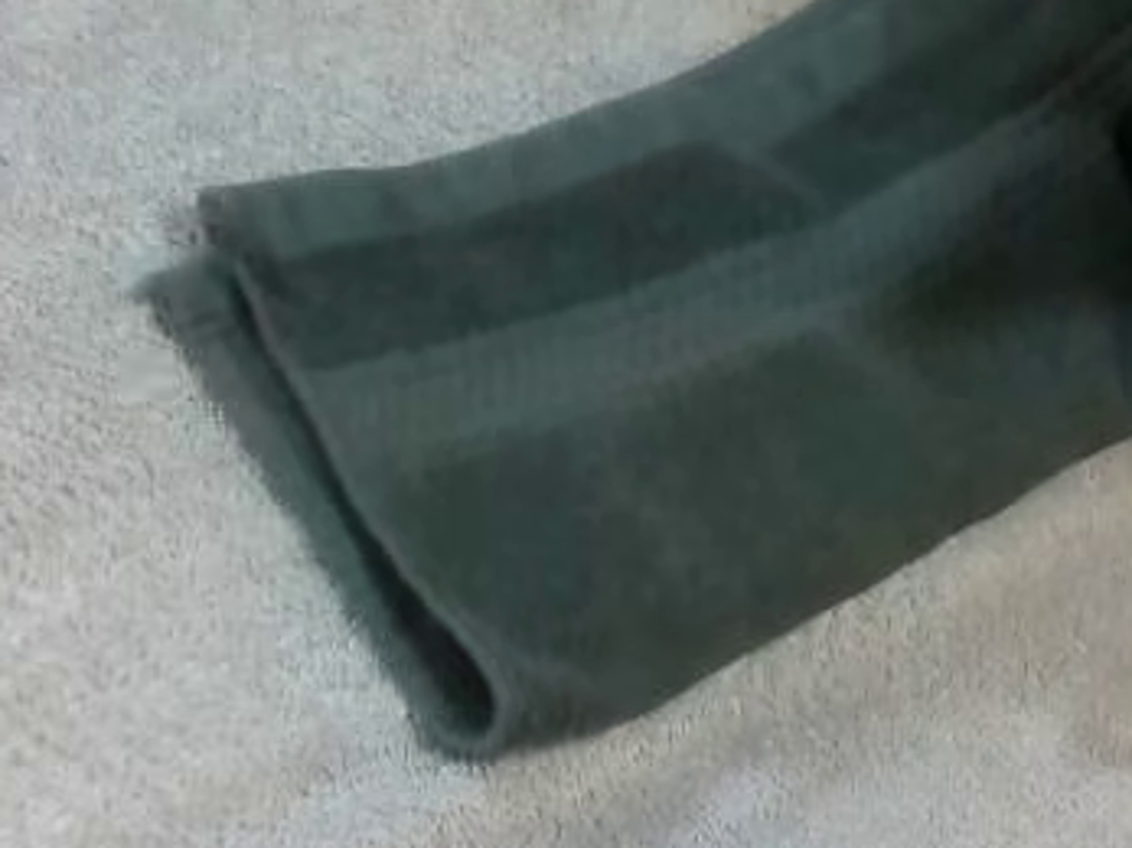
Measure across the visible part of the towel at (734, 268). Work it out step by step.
Physical span ~ 14.8 cm
Endpoints: (665, 83), (857, 592)
Apparent span = sqrt((857 - 665)**2 + (592 - 83)**2) = 544 px
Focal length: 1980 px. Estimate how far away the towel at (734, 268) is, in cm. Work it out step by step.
Distance from the camera = focal length * physical span / apparent span = 1980 * 14.8 / 544 = 53.9 cm
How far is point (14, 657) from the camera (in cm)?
38.4
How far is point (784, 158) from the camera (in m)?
0.539
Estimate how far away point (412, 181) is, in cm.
47.9
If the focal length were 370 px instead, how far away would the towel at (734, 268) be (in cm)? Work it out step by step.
Distance from the camera = focal length * physical span / apparent span = 370 * 14.8 / 544 = 10.1 cm
